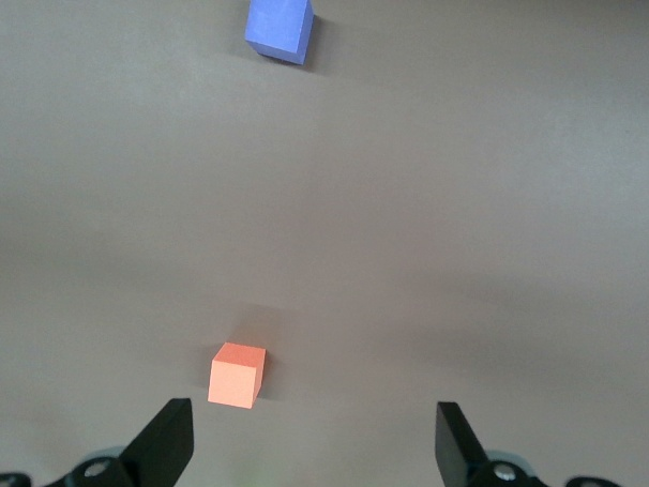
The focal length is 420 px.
Query: Is 'go left' good advice for getting the gripper to the blue block at pixel (280, 24), judging by the camera view?
[A] no [B] yes
Result: [B] yes
Query: Seen from the wrist camera, should the robot steer its gripper left or right to approach the orange block at pixel (237, 364)?
[A] right [B] left
Result: [B] left
